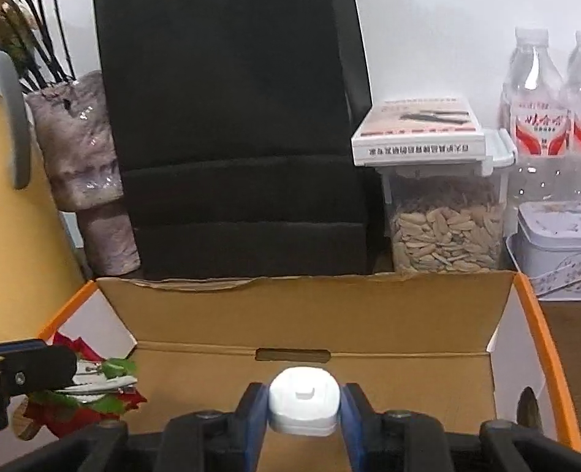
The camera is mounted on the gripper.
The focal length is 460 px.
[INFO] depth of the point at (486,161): 32.2 cm
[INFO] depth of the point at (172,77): 40.1 cm
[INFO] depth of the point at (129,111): 42.9 cm
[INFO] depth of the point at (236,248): 44.9 cm
